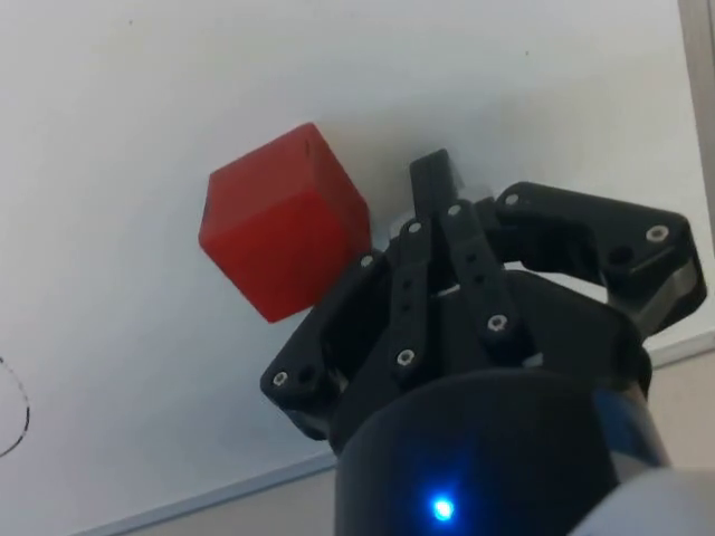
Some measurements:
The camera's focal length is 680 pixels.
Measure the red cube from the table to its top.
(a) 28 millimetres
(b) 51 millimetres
(b)
